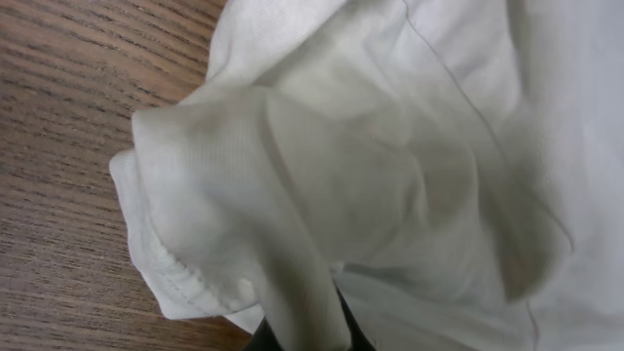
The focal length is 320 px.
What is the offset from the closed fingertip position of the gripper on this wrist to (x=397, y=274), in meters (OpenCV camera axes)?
(0.029, -0.001, 0.010)

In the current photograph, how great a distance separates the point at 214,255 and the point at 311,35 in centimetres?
6.7

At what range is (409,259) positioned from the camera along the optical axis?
0.342ft

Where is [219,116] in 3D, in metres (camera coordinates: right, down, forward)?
(-0.025, -0.016, 0.085)

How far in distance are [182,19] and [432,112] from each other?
76mm

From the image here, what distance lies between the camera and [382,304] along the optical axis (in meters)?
0.109

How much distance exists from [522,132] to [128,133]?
0.409 feet

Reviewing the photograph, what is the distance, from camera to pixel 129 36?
0.078 metres

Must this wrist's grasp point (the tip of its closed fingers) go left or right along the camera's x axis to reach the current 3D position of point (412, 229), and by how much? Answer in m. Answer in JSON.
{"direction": "right", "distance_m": 0.034}

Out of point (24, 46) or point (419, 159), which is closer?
point (24, 46)

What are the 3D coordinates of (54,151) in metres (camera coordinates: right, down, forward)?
(-0.067, -0.006, 0.081)

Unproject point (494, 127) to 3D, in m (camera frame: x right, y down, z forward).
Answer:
(0.062, -0.017, 0.107)

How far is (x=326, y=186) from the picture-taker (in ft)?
0.314

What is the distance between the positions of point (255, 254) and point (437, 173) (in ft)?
0.207

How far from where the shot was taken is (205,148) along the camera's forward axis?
0.083 meters

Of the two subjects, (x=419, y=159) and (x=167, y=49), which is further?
(x=419, y=159)

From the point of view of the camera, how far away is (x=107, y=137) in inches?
3.25

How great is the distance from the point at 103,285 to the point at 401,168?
3.73 inches

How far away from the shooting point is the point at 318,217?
9.7 centimetres

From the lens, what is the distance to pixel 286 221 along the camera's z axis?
93mm

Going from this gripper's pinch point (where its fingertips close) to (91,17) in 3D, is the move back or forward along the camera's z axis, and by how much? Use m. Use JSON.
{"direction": "back", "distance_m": 0.019}

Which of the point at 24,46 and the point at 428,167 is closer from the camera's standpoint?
the point at 24,46

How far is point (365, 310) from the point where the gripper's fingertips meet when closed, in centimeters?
2.7

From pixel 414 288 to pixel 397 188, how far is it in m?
0.036

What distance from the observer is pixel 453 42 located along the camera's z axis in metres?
0.098
